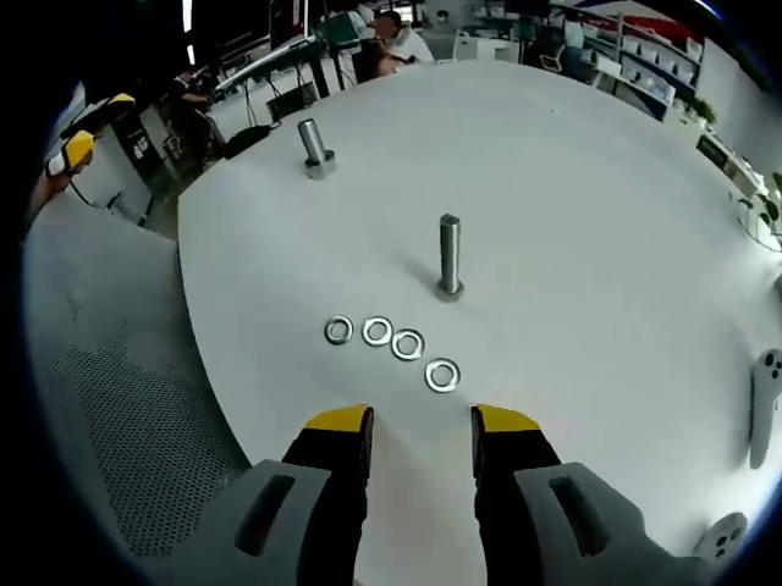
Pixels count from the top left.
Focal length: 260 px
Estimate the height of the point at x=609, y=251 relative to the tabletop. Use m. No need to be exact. 0.00 metres.
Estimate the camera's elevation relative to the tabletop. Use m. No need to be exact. 0.14 metres.
